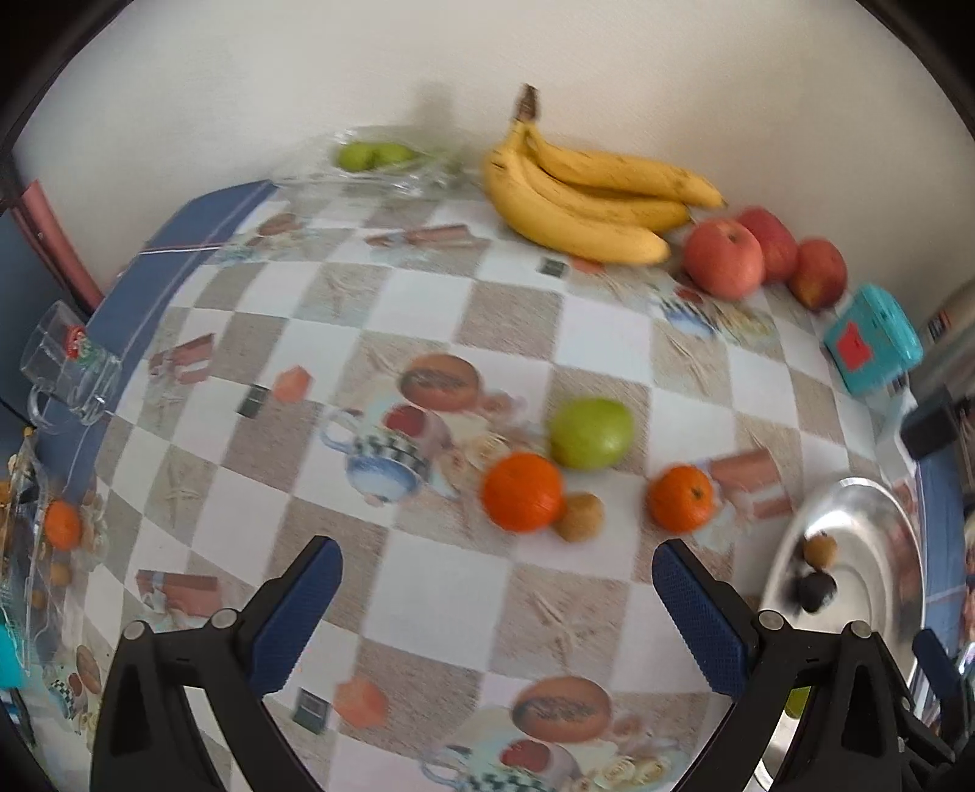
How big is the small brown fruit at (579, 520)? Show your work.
Physical size: about 2.6 cm
Opposite edges: (570, 542), (592, 494)
Size in the image = sqrt((592 - 570)^2 + (542 - 494)^2) = 53 px
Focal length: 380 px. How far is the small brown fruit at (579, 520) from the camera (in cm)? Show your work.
Depth = focal length * physical size / size in the image = 380 * 2.6 / 53 = 18.6 cm
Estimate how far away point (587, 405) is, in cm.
18.7
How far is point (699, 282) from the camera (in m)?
0.27
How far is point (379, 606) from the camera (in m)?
0.17
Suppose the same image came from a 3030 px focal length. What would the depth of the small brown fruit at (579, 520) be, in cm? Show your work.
Depth = focal length * physical size / size in the image = 3030 * 2.6 / 53 = 148.6 cm
